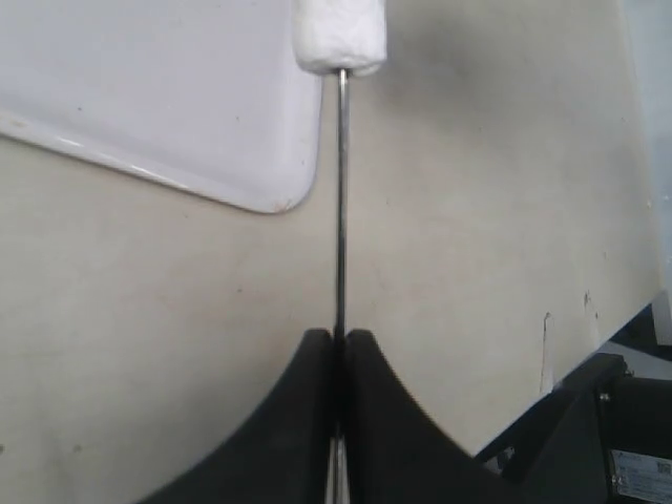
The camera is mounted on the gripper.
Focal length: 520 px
**Question:** Which is more close to camera, point (x=572, y=174) or point (x=18, y=281)? Format: JSON
**Answer:** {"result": "point (x=18, y=281)"}

**Question:** Which is more close to camera, point (x=544, y=64) or point (x=181, y=211)? Format: JSON
**Answer:** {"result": "point (x=181, y=211)"}

**Question:** Which is more close to camera, point (x=389, y=82) or point (x=74, y=412)? Format: JSON
**Answer:** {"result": "point (x=74, y=412)"}

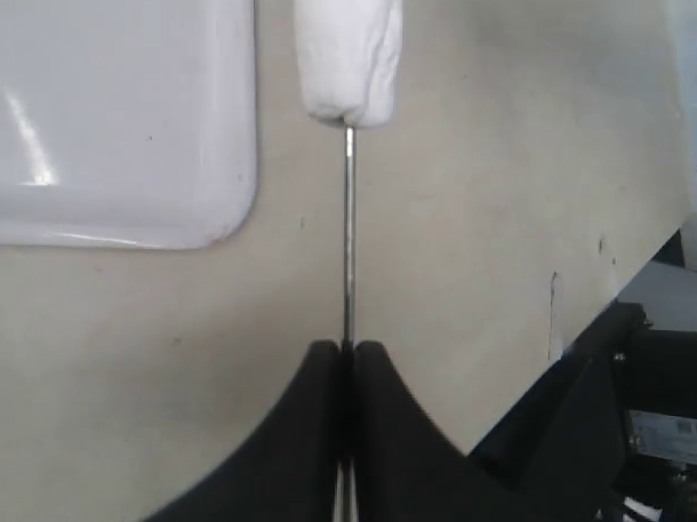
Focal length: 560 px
**Question:** Which is more close to camera, point (x=230, y=299) or point (x=129, y=408)? Format: JSON
**Answer:** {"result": "point (x=129, y=408)"}

**Question:** Which is more close to camera, point (x=317, y=449) or point (x=336, y=150)? Format: JSON
**Answer:** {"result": "point (x=317, y=449)"}

**Question:** Which is more close to camera, point (x=274, y=96) or point (x=623, y=240)? Format: JSON
**Answer:** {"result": "point (x=274, y=96)"}

